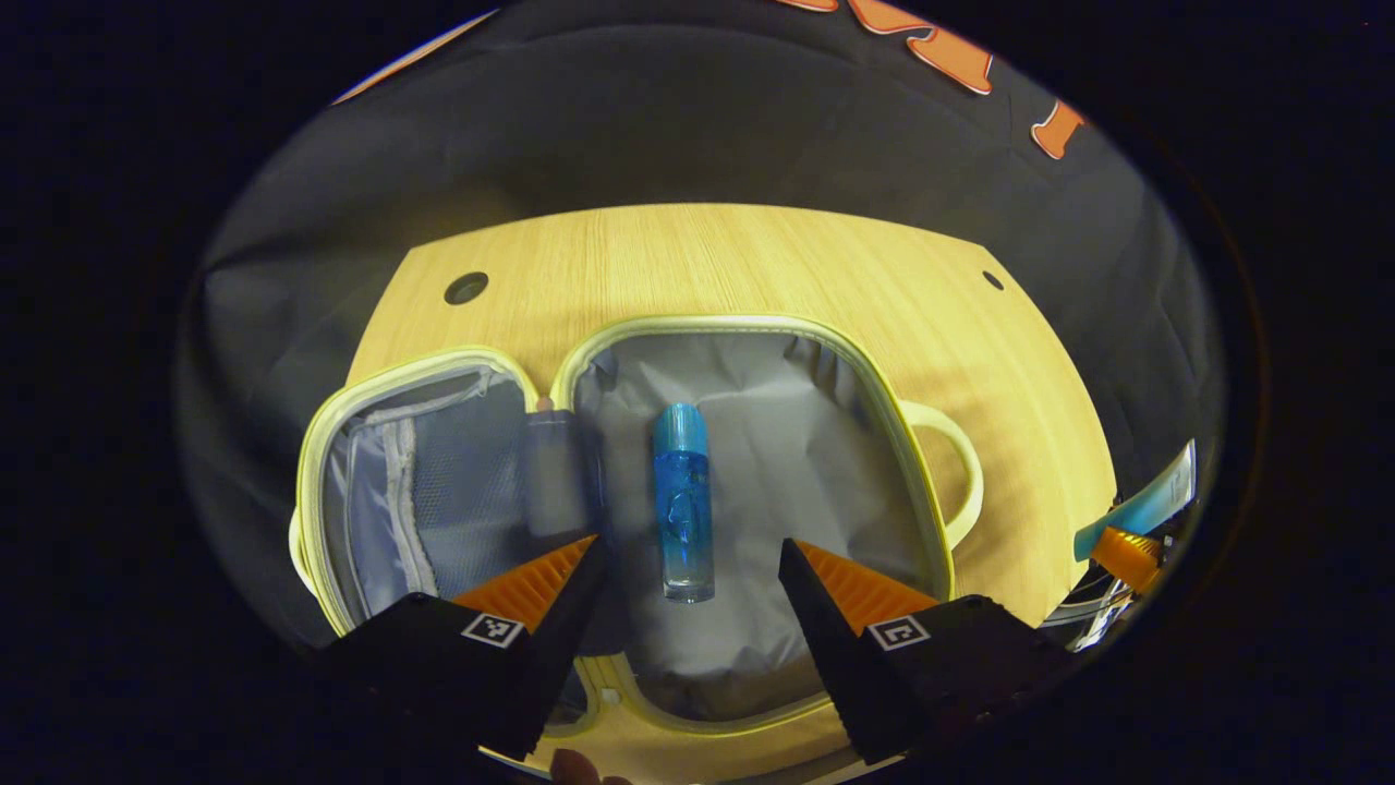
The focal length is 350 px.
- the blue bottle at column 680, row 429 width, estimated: 36 millimeters
